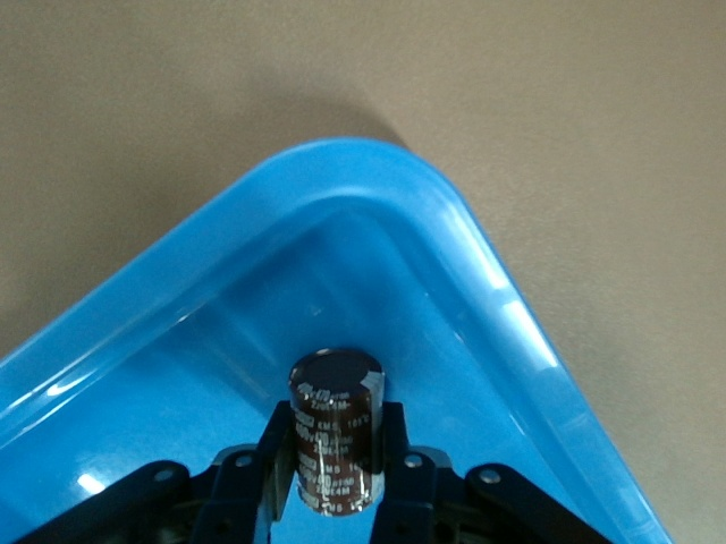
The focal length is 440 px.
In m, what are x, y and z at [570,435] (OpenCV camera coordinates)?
(0.064, 0.050, 0.137)

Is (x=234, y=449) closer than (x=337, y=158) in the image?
No

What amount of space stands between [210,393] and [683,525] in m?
0.213

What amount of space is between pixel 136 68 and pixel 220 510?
0.383 feet

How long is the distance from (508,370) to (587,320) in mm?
44

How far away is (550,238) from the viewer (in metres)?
0.144

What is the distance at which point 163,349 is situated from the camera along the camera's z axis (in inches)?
5.96

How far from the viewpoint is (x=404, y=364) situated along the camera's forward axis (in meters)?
0.157

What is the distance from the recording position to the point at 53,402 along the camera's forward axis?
155 mm

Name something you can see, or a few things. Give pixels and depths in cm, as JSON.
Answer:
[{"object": "electrolytic capacitor", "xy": [337, 427], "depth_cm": 12.8}]

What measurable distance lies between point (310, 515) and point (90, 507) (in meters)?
0.105

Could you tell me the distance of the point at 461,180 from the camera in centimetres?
13.6

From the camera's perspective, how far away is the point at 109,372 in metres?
0.153

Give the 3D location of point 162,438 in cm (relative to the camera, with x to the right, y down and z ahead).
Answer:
(-7.7, 6.1, 16.6)

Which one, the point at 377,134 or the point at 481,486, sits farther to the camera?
the point at 377,134

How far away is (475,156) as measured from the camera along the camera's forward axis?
0.438ft

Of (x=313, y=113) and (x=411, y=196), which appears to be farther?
(x=313, y=113)

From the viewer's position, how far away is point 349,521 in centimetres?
18.5
